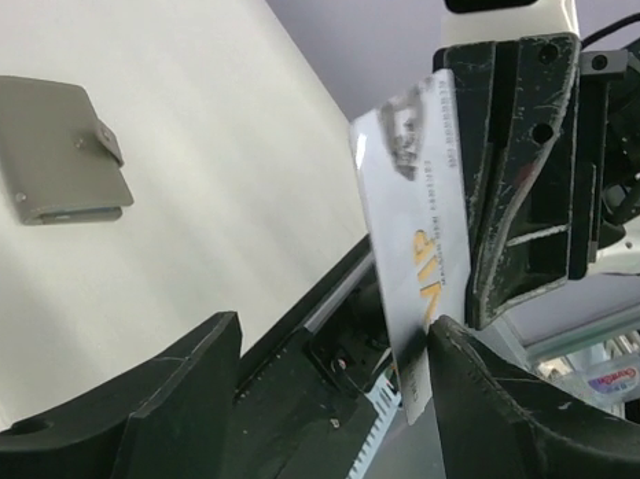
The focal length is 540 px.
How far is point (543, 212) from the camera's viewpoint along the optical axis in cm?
22.3

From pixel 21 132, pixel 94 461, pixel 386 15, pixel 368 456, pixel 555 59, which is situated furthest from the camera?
pixel 386 15

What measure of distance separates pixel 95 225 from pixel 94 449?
0.35 meters

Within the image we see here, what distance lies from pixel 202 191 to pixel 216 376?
1.239ft

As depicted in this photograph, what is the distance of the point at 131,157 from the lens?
0.44 m

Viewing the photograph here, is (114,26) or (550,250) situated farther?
(114,26)

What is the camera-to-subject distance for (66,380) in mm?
323

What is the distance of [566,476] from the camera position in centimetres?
5.8

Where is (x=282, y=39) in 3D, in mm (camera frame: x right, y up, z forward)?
(-50, 268, 728)

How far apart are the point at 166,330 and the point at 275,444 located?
120 millimetres

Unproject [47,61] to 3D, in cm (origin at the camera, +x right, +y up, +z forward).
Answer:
(-21.3, 14.0, 42.5)

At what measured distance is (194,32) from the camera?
1.930ft

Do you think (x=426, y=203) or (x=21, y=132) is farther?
(x=21, y=132)

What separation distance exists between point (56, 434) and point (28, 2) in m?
0.48

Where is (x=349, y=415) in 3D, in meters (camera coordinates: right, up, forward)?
(0.026, -0.156, 0.471)

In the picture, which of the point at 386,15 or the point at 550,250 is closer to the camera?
the point at 550,250

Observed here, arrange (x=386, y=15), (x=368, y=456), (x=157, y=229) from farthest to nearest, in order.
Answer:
(x=386, y=15) → (x=368, y=456) → (x=157, y=229)

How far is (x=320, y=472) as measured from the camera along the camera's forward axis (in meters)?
0.42

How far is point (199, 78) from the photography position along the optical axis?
1.824ft

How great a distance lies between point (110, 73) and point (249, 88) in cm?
17.9

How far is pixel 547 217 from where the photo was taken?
0.22 metres

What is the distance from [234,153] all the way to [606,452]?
1.664ft

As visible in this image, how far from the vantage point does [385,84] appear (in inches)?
30.25
